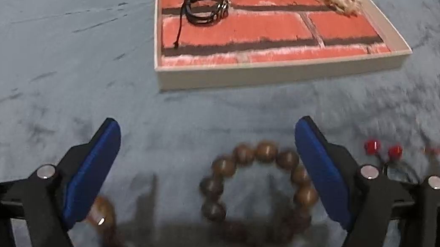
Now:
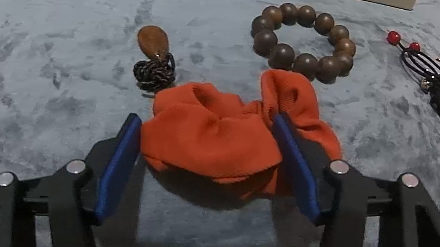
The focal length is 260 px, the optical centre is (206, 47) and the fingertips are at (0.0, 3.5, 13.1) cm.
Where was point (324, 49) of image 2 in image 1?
[283, 194]
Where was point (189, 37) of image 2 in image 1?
[131, 205]
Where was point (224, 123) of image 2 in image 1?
out of view
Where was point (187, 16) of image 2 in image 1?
[128, 172]
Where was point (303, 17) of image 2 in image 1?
[262, 156]
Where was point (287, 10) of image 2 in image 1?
[242, 156]
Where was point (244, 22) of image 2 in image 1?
[192, 174]
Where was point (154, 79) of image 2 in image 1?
out of view
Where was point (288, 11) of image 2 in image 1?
[243, 156]
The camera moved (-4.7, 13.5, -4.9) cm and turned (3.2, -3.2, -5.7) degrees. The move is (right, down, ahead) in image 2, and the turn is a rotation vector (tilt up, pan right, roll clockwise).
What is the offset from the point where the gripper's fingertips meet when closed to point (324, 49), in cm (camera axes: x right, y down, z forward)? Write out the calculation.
Same point in image 1: (283, 194)
Lens distortion: too large to triangulate
Estimated depth: about 21.7 cm
Right of the camera: about 10.6 cm
Down from the camera: about 0.1 cm
Offset = (right, down, depth) - fingertips = (10.6, 0.1, 21.7) - (0.0, 3.5, 13.1) = (10.6, -3.4, 8.6) cm
Would closing now pinch that exact spot? no
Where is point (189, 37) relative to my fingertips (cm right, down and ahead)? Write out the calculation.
Same point in image 1: (131, 205)
Lens distortion: too large to triangulate
Estimated depth: about 21.6 cm
Right of the camera = (x - centre x) * depth / focal length = (189 - 206) * 21.6 / 260 = -1.4 cm
Down from the camera = (y - centre y) * depth / focal length = (37 - 47) * 21.6 / 260 = -0.8 cm
Offset = (right, down, depth) - fingertips = (-1.4, -0.8, 21.6) - (0.0, 3.5, 13.1) = (-1.4, -4.3, 8.5) cm
Would closing now pinch that exact spot? no
